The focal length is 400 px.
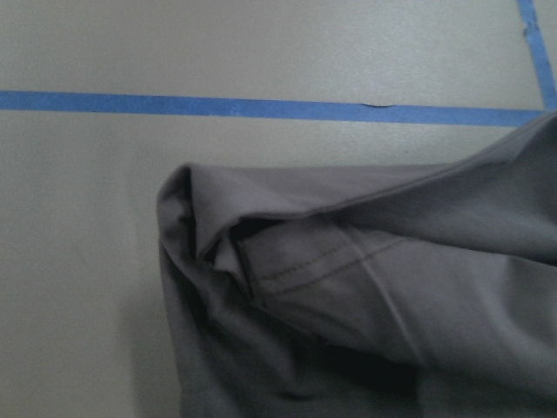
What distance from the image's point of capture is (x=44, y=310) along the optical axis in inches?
6.55

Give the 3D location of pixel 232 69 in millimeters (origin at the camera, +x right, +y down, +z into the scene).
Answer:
(-23, -72, 206)

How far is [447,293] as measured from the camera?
0.155m

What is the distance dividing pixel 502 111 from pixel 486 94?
13mm

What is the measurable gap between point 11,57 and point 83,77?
0.037 m

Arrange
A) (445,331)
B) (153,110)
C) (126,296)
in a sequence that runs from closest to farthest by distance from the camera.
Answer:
1. (445,331)
2. (126,296)
3. (153,110)

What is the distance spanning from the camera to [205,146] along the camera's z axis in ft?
0.631

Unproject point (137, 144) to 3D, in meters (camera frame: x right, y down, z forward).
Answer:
(-0.067, -0.032, 0.190)

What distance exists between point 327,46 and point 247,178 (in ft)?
0.307

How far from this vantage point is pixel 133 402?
159mm

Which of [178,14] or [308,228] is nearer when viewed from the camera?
[308,228]

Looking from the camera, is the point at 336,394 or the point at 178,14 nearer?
the point at 336,394

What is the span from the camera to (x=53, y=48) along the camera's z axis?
20.2 cm

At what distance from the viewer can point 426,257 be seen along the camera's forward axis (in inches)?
6.35

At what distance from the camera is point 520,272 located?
0.165 meters

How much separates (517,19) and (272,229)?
19.4 centimetres

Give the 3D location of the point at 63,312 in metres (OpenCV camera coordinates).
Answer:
(-0.089, 0.042, 0.167)

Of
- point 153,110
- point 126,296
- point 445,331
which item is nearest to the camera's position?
point 445,331

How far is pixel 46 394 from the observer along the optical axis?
15.7 cm

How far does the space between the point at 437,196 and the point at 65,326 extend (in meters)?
0.166

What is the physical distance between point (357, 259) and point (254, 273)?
0.131 feet

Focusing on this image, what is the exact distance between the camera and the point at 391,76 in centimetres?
21.2

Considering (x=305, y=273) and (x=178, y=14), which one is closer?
(x=305, y=273)
